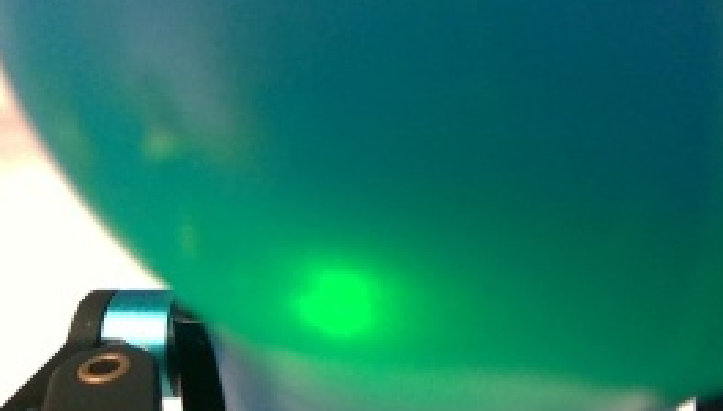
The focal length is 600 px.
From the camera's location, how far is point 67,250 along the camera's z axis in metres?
0.278

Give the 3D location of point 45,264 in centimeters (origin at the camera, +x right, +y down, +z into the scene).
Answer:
(-14.9, 2.8, 27.2)

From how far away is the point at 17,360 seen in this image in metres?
0.230

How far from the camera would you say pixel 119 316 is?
0.082 m

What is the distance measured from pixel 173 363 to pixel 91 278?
0.676 ft

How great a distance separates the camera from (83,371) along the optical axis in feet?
0.217

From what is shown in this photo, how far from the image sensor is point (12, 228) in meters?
0.291

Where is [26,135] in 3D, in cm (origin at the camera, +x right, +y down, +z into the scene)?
(-20.7, -4.3, 35.7)

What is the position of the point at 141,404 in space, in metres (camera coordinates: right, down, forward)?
(-0.024, 0.021, 0.062)

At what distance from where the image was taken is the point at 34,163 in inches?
13.18

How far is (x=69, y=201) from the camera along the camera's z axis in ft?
1.003

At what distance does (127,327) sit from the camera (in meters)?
0.081

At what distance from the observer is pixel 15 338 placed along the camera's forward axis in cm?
23.9
